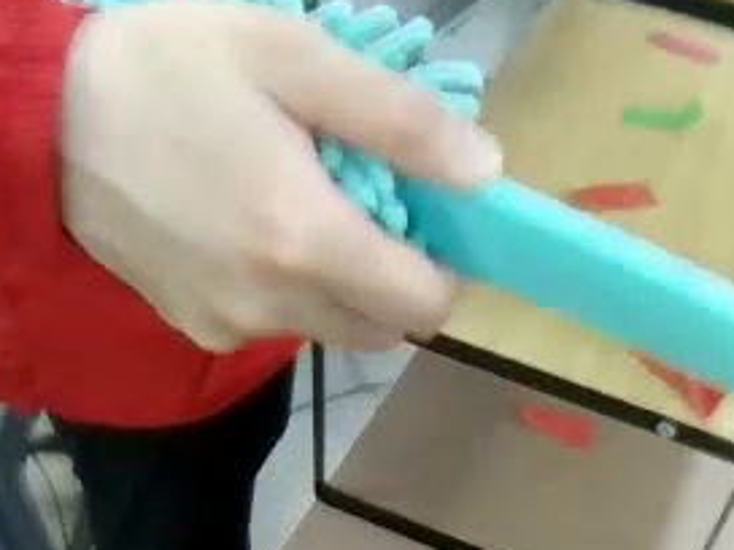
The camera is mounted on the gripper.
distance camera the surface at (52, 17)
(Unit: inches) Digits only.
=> 10.2
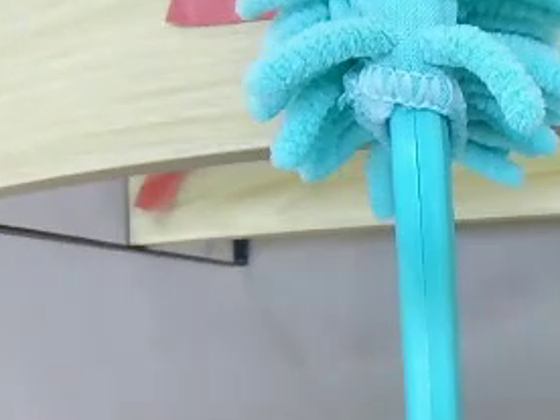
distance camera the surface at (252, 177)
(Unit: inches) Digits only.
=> 15.4
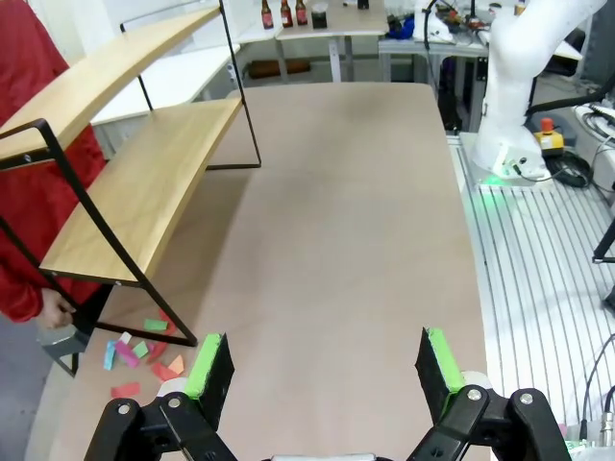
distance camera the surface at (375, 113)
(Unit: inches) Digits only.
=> 31.9
